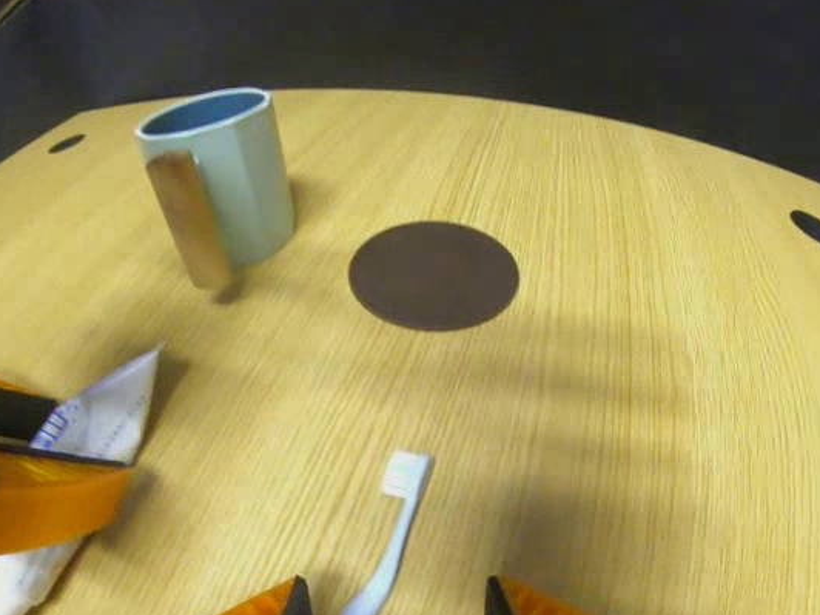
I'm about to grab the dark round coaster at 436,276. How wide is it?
9.0 centimeters
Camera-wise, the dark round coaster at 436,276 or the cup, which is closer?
the cup
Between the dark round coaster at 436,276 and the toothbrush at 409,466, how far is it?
11.9 centimeters
